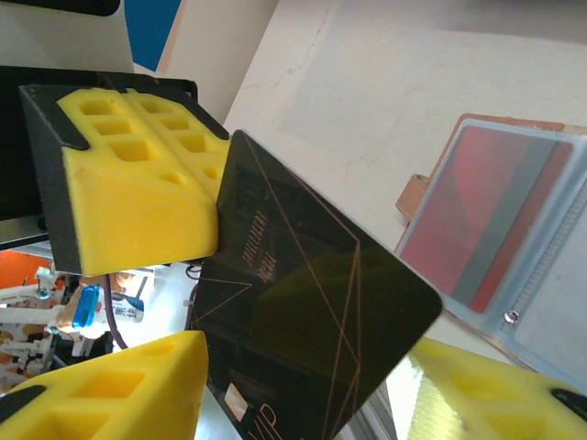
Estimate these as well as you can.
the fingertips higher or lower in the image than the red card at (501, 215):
lower
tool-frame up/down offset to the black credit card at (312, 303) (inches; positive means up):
1.0
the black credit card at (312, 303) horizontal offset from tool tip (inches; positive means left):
-0.1
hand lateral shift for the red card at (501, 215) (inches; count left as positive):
-3.8
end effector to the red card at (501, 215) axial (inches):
3.2
